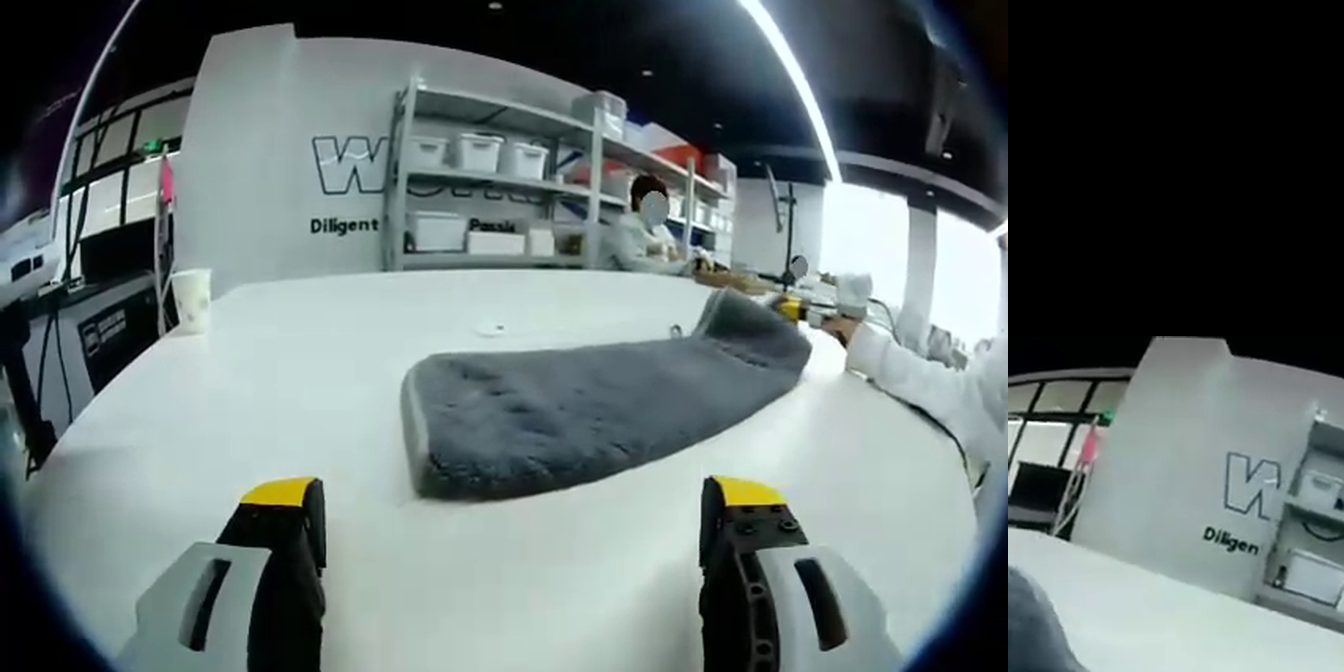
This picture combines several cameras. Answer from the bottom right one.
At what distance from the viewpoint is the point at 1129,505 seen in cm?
290.0

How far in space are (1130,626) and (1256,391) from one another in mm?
2733

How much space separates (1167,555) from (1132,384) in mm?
1616

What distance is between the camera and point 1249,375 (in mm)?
2845

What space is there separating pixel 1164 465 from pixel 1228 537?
2.696 ft

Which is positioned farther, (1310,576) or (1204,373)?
(1204,373)

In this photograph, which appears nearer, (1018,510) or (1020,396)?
(1018,510)

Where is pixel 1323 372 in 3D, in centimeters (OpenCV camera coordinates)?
(115.9, -122.4, 264.0)

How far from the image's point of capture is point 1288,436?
2.64m

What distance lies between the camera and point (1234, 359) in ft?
9.62

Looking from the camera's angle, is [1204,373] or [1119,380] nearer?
[1204,373]

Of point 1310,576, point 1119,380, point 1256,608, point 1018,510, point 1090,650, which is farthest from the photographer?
point 1119,380

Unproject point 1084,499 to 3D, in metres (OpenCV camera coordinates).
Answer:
(-0.820, -0.080, 2.998)

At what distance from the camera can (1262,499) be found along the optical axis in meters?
2.60

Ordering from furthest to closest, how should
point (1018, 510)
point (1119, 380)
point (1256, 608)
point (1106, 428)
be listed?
1. point (1119, 380)
2. point (1106, 428)
3. point (1018, 510)
4. point (1256, 608)

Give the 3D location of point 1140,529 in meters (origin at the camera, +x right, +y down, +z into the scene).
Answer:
(-0.295, 0.204, 2.854)

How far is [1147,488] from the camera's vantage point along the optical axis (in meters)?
2.89

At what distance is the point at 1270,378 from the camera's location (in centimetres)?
278.3

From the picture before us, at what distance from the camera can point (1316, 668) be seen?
41.1 centimetres

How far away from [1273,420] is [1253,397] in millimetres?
285

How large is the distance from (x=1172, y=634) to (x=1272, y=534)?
1.61 m

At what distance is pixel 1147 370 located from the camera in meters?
3.06

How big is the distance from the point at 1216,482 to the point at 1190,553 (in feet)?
1.98
